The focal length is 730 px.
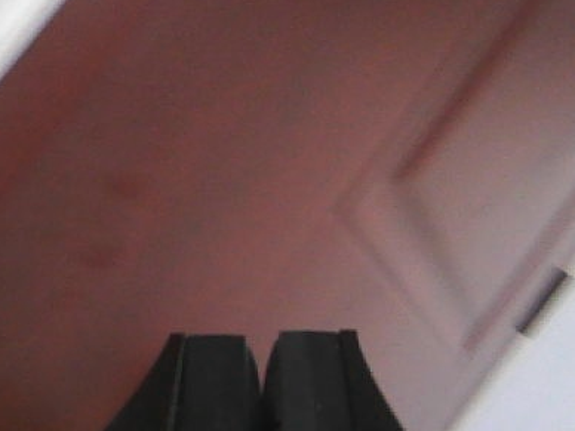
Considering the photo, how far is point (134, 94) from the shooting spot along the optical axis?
227 mm

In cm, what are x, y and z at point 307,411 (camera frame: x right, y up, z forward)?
(0.3, -2.5, 9.6)

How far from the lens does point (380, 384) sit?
636 millimetres

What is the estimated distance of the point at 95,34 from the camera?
21.5cm

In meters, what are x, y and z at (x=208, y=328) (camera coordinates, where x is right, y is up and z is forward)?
(-0.035, -0.050, 0.326)

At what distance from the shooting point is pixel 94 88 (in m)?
0.217

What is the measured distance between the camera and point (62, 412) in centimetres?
30.2

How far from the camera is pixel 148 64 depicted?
0.748 feet

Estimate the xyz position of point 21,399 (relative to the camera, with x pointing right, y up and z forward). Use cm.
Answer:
(-10.5, -7.2, 29.0)

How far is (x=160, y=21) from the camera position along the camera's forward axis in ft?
0.746

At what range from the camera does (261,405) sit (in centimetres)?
10.1

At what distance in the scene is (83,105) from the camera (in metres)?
0.217
